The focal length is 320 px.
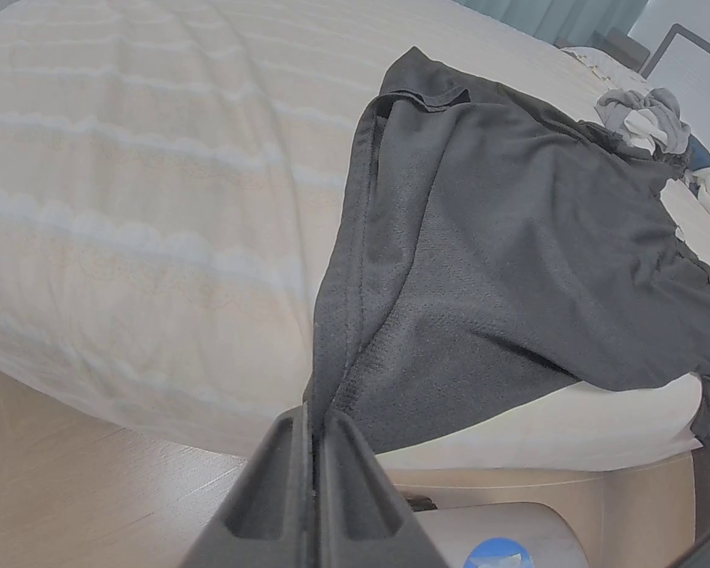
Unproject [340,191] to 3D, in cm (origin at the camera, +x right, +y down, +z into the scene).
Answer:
(-0.8, -5.7, 19.1)

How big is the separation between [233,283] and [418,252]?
9.4 centimetres

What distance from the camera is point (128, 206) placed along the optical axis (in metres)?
0.14

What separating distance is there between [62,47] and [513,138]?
0.47 metres

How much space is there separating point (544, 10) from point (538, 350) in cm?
192.9

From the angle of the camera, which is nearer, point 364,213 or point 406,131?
point 364,213

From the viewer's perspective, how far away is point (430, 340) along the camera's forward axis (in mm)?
142

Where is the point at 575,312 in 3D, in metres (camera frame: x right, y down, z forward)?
(0.136, 0.020, 0.179)

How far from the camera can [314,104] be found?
0.24 meters

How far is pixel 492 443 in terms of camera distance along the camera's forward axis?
0.16 m

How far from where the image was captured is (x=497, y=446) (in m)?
0.16

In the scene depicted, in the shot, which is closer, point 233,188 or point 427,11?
point 233,188

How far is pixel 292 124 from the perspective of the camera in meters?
0.21

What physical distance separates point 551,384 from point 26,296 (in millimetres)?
290

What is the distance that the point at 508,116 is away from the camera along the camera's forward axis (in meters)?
0.30

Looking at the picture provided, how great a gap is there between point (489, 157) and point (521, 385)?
17.7 centimetres

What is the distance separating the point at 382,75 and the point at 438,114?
4.31 inches

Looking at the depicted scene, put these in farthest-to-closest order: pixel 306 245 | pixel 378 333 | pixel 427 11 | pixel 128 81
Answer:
pixel 427 11 → pixel 128 81 → pixel 306 245 → pixel 378 333

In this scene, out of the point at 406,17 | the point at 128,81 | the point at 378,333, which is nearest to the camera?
the point at 378,333

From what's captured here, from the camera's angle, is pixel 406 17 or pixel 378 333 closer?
pixel 378 333

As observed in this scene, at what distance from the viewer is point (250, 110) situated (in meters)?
0.21

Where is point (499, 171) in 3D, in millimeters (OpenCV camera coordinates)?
(116, -87, 236)

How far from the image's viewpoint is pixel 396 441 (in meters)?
0.13
